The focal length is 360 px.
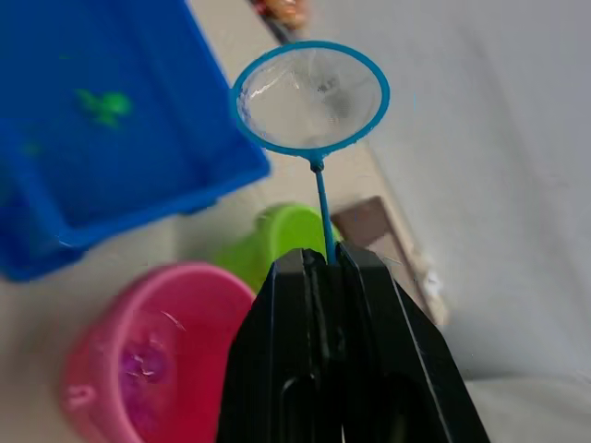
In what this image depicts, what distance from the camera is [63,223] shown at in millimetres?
193

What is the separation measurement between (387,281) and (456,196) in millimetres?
652

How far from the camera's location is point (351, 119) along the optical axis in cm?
16.9

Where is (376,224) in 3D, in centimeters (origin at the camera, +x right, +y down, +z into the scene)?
(12.9, 1.0, 58.0)

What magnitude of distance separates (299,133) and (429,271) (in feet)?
1.92

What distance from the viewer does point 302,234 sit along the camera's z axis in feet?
1.07

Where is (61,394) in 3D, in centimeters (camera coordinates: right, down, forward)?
(-13.9, 10.4, 21.1)

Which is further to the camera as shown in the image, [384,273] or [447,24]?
[447,24]

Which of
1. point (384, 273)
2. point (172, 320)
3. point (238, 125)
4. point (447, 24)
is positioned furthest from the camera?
point (447, 24)

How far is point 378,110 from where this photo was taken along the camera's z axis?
16.7cm

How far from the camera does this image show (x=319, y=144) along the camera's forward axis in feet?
0.54

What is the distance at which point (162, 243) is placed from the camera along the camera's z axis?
11.71 inches

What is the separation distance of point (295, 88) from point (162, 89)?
8.25 inches

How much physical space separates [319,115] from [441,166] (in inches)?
21.12

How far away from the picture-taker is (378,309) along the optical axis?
0.06m

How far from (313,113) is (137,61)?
0.784 feet

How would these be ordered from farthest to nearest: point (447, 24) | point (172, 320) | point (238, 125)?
point (447, 24) → point (172, 320) → point (238, 125)

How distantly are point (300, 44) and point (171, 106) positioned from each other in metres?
0.20

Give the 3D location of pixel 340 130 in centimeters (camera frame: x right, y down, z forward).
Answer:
(2.1, -4.1, 16.8)

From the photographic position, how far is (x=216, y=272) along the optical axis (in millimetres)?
223

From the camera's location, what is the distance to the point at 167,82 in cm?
34.3

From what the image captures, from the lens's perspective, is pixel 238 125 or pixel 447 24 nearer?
pixel 238 125
